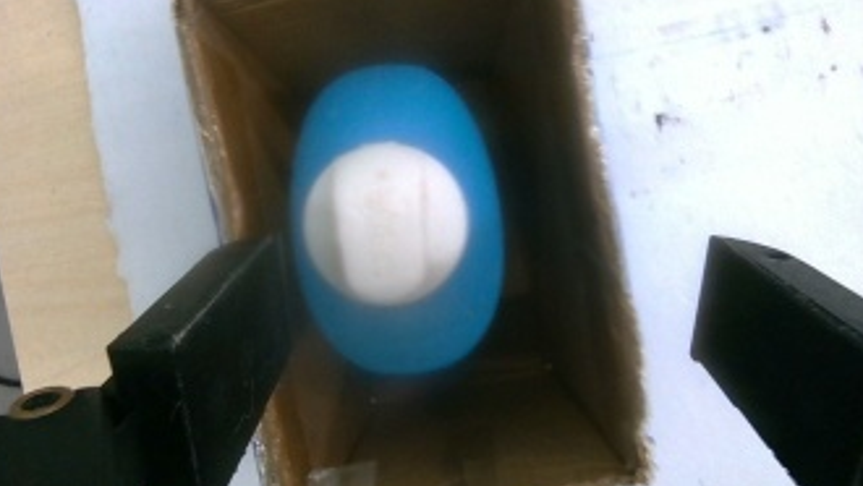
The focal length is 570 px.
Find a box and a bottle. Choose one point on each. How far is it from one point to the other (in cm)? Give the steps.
Box: pixel (594, 249), depth ≈ 14.7 cm
Bottle: pixel (396, 218), depth ≈ 10.3 cm
Offset in the image plane ≈ 4.8 cm
Depth offset = 14.7 - 10.3 = 4.4 cm
Distance = √(offset in the image plane² + depth offset²) = √(4.8² + 4.4²) = 6.5 cm
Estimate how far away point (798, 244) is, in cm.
29.9
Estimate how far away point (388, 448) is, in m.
0.211
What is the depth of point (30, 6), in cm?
33.1
